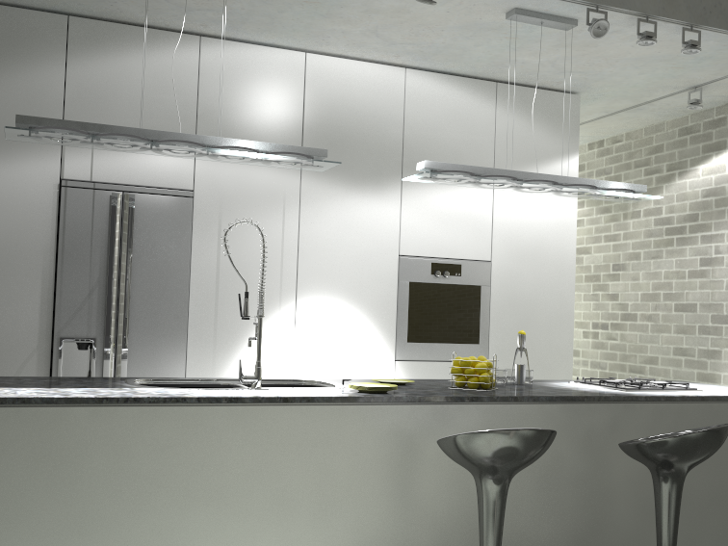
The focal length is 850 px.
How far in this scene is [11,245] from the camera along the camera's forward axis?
4826 mm

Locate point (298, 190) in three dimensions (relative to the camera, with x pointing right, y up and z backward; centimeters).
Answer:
(-42, 53, -544)

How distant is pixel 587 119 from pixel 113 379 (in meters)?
4.72

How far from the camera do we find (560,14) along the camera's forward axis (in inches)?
185

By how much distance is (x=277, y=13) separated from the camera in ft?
16.0

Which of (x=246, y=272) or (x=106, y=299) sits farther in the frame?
(x=246, y=272)

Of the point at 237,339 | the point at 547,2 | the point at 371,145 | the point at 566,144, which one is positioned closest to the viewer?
the point at 547,2

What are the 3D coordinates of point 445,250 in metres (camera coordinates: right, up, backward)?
(0.55, 0.15, -5.81)

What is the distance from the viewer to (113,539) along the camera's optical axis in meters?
3.16

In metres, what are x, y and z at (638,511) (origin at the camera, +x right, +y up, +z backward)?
(1.30, -1.13, -4.02)

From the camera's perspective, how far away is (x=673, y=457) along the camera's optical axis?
3.36m

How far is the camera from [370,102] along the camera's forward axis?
5643 mm

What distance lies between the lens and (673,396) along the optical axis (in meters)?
4.11

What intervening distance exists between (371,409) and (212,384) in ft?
3.07

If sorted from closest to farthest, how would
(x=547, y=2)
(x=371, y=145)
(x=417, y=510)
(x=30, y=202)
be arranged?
(x=417, y=510), (x=547, y=2), (x=30, y=202), (x=371, y=145)

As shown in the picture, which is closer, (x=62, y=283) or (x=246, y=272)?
(x=62, y=283)

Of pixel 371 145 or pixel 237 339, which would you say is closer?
pixel 237 339

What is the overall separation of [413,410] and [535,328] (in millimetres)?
2646

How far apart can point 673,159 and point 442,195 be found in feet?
7.46

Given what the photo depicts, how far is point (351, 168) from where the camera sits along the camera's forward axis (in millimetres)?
5583

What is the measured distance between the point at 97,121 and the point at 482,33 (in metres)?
2.32

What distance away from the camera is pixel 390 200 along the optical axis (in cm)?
567

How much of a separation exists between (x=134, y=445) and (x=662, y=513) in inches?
84.0
